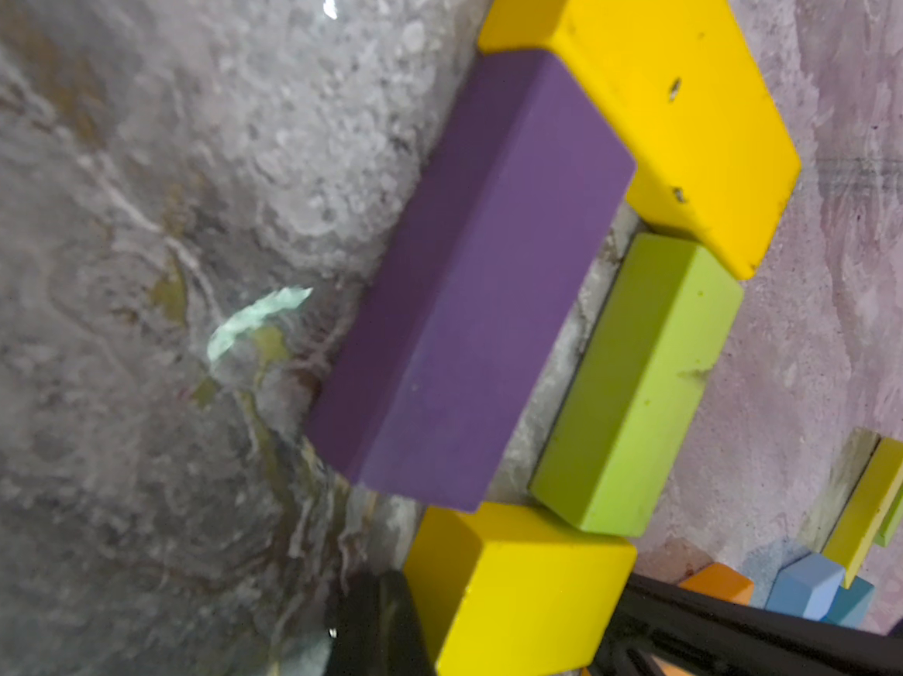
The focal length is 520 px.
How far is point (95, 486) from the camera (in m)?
0.064
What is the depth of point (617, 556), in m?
0.117
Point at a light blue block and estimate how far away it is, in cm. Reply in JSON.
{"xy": [806, 584], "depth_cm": 26.7}
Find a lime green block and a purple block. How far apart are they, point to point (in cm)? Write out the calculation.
Lime green block: pixel (672, 306), depth ≈ 10.6 cm
Purple block: pixel (527, 177), depth ≈ 7.2 cm
Offset across the image ≈ 4.3 cm
Depth offset = 10.6 - 7.2 = 3.4 cm
Distance = √(offset across the image² + depth offset²) = √(4.3² + 3.4²) = 5.5 cm
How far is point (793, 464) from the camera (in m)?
0.239
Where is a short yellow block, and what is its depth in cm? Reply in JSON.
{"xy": [517, 584], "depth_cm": 9.6}
